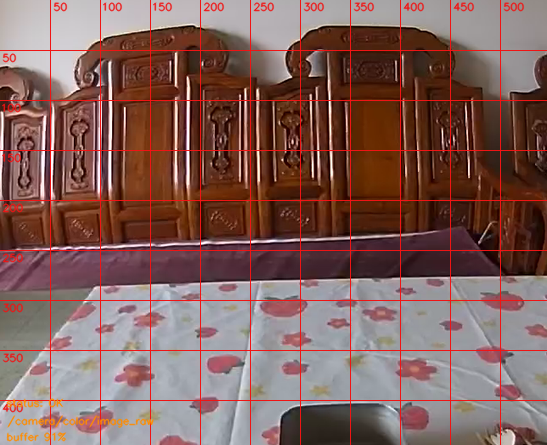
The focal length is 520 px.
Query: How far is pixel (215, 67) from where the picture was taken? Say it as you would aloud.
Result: One hundred sixty centimetres.
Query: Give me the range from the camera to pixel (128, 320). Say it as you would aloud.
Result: Eighty-five centimetres.
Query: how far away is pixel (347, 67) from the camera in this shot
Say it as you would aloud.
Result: One hundred fifty-six centimetres.
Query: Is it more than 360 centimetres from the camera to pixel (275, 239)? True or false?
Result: False.
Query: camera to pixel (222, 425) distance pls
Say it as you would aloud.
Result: Fifty-seven centimetres.
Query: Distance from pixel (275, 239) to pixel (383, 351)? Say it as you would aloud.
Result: Eighty-seven centimetres.
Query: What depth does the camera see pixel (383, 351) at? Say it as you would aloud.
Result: Seventy-one centimetres.
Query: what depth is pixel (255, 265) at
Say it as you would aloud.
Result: One hundred thirty-six centimetres.
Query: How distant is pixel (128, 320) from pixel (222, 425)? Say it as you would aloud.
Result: Thirty-four centimetres.
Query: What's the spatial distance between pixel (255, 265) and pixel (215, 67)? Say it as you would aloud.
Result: Sixty-seven centimetres.
